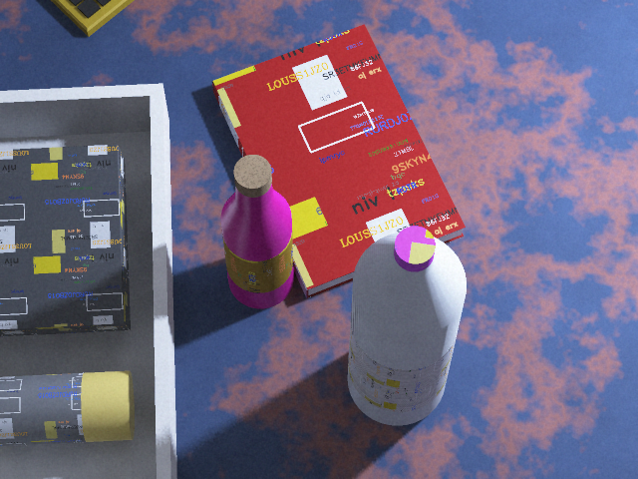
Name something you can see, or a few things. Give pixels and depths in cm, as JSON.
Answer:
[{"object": "bottle", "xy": [404, 325], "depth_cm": 130.8}]

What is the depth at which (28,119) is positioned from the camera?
5.256ft

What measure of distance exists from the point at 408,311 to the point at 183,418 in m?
0.316

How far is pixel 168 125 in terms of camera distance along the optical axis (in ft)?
5.371

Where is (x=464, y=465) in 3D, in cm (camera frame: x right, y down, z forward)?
(12.7, 19.8, 151.6)

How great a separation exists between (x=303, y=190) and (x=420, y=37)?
8.18 inches

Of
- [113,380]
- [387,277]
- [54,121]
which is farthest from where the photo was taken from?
[54,121]

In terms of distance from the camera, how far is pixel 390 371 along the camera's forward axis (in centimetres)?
139.6

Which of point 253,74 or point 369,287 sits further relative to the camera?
point 253,74

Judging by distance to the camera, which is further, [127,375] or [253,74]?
[253,74]

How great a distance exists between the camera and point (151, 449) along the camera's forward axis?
4.979ft

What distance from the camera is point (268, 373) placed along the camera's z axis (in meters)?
1.548

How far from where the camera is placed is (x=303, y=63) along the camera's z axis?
5.399ft

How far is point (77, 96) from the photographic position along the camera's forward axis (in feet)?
5.156

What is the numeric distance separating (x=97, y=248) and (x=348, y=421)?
26.9 cm

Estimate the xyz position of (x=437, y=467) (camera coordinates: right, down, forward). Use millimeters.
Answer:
(104, 200, 1515)

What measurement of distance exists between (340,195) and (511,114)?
191 mm

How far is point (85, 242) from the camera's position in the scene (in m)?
1.510
